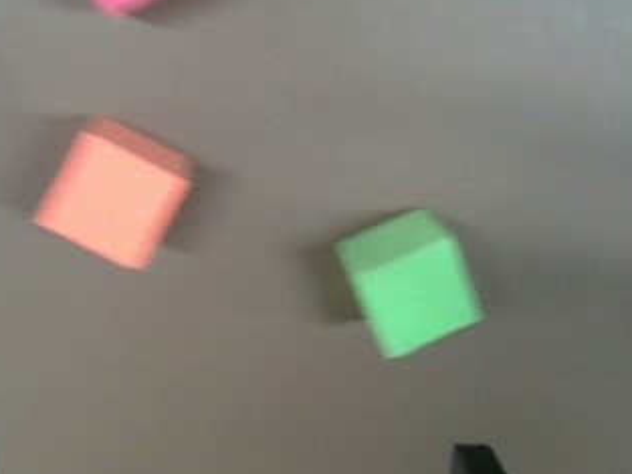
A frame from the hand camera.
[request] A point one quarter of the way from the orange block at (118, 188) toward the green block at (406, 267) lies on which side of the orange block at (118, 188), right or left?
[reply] right
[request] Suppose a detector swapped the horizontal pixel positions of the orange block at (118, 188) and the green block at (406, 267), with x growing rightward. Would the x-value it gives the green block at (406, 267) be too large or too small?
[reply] too small
